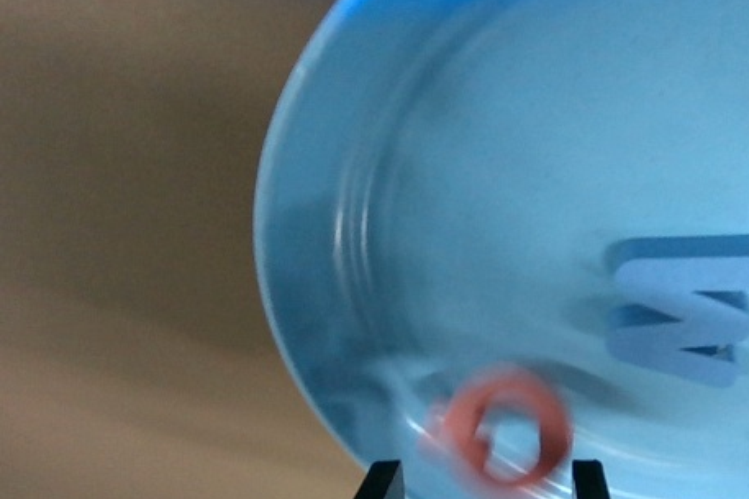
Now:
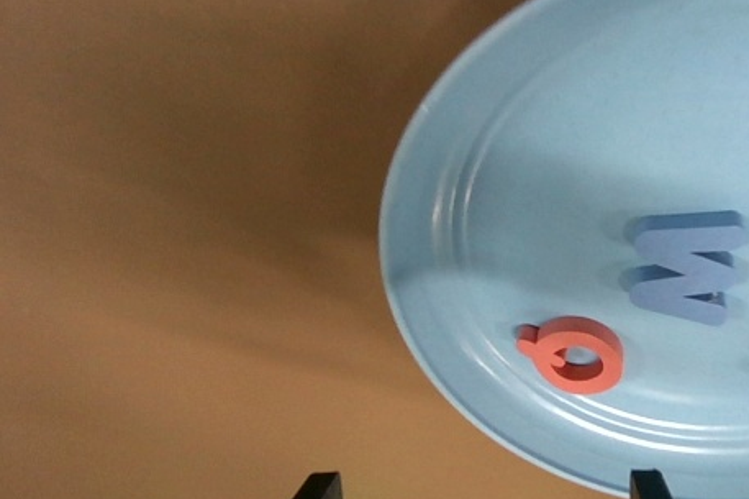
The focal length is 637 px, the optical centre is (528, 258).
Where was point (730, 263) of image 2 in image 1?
[744, 306]
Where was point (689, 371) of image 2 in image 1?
[682, 439]
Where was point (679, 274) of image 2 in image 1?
[674, 320]
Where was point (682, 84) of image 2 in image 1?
[689, 50]
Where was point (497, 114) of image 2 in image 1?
[421, 87]
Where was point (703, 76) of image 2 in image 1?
[721, 38]
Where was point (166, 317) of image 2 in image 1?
[23, 346]
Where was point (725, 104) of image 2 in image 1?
out of view
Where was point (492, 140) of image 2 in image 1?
[416, 126]
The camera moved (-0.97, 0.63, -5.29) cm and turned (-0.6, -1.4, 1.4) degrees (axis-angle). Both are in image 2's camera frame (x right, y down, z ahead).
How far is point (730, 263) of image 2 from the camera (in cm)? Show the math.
Same point in image 1: (744, 306)
Lens distortion: small
With the camera's turn undone = (744, 306) rotated by (0.6, 1.4, -1.4) degrees = (762, 294)
Shift in x = 762 - 730 = 32 px
Pixels from centre = 762 - 528 = 234 px
Depth = (focal length * move right - pixels from centre * move ahead) / shift = (637 * (-0.97) - 234 * (-5.29)) / 32 = (-617.89 - (-1237.86)) / 32 = 619.97 / 32 = 19.4 cm
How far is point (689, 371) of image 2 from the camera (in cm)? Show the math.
Same point in image 1: (682, 439)
Lens distortion: small
With the camera's turn undone = (682, 439) rotated by (0.6, 1.4, -1.4) degrees = (702, 429)
Shift in y = 429 - 371 = 58 px
Pixels from centre = 429 - 258 = 171 px
Depth = (focal length * move down - pixels from centre * move ahead) / shift = (637 * 0.63 - 171 * (-5.29)) / 58 = (401.31 - (-904.59)) / 58 = 1305.9 / 58 = 22.5 cm
